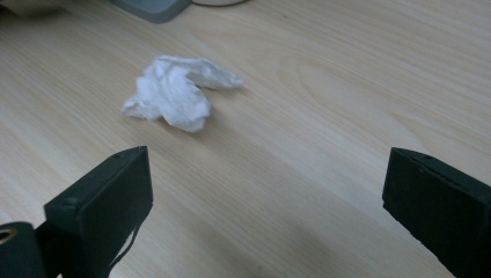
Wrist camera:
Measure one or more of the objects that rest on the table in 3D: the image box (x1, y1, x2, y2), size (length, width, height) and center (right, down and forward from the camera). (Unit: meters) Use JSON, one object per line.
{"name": "crumpled white tissue", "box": [122, 56, 242, 132], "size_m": [0.053, 0.052, 0.025], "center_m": [-0.038, -0.029, 0.153]}

